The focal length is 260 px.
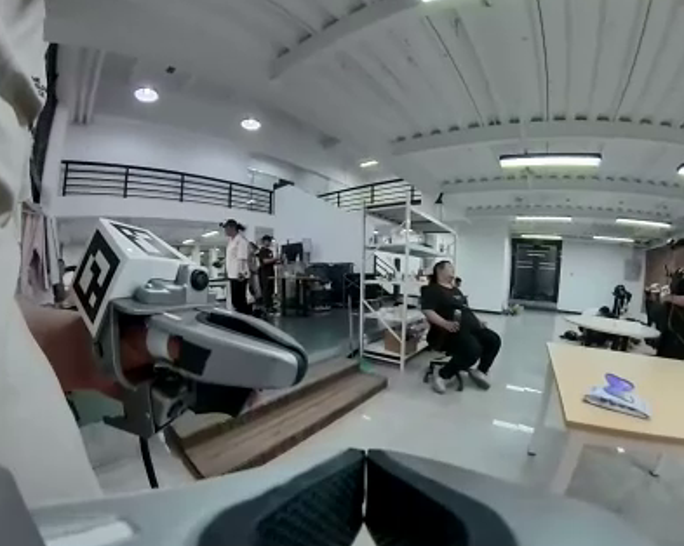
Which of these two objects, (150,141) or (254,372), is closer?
(254,372)

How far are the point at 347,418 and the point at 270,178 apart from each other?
30.932 feet

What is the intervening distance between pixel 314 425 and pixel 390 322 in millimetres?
1797

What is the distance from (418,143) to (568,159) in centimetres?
186.5

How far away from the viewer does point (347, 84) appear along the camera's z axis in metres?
2.422

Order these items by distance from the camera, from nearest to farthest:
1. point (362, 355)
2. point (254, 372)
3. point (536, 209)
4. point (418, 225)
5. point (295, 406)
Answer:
point (254, 372) → point (295, 406) → point (362, 355) → point (418, 225) → point (536, 209)

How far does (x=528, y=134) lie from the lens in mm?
2491

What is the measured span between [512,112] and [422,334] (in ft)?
9.242

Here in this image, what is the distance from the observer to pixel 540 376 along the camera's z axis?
2.487m

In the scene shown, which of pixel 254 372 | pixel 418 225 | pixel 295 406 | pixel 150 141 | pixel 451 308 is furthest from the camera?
pixel 150 141

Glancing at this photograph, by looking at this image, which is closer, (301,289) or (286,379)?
(286,379)

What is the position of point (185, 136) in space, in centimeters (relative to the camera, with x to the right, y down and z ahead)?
(-446.8, -402.8, 686.4)

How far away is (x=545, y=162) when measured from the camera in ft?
8.595

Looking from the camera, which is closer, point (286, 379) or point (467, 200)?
point (286, 379)

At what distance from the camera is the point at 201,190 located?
7.616 meters

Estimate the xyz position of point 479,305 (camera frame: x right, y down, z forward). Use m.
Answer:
(3.294, 0.696, 5.789)

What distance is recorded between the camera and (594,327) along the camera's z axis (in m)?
1.761

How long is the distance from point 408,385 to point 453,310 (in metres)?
0.928

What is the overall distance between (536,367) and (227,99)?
789.4cm

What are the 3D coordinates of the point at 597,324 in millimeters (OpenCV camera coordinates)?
(2515, 398, 1887)

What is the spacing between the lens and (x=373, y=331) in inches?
146.09

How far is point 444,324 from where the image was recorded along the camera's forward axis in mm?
2515

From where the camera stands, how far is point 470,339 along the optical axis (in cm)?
237.9
